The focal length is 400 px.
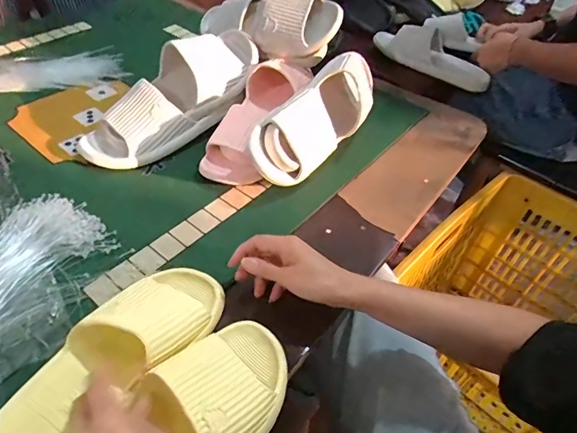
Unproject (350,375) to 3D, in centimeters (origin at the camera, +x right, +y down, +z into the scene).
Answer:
(7.5, 19.3, 48.8)

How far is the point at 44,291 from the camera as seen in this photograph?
457 millimetres

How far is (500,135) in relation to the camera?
875 millimetres

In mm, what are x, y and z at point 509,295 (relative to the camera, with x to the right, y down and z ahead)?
(556, 198, 1016)

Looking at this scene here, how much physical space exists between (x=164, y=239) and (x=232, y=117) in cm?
21.9

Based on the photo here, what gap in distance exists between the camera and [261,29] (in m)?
0.675

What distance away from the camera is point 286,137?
55.9 cm

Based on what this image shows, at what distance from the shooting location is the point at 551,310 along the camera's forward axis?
0.962 metres

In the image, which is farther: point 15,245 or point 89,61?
point 89,61

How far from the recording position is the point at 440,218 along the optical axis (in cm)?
129.3

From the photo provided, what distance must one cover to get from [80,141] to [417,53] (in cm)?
68.7

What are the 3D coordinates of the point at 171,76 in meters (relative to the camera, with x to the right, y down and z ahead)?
(-0.187, -0.223, 0.644)

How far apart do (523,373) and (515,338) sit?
36mm

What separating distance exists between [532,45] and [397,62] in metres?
0.258

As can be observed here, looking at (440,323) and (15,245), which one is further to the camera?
(15,245)

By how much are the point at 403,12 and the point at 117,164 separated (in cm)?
79.2

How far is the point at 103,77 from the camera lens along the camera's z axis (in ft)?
2.581

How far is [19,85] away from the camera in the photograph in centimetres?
76.9

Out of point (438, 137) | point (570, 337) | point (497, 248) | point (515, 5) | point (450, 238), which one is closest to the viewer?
point (570, 337)

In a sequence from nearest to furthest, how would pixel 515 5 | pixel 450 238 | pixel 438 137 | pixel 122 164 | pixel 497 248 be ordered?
pixel 122 164 → pixel 438 137 → pixel 450 238 → pixel 497 248 → pixel 515 5

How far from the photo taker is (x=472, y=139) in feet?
2.293

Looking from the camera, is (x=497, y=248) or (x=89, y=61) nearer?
(x=89, y=61)

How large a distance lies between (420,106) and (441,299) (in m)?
0.455
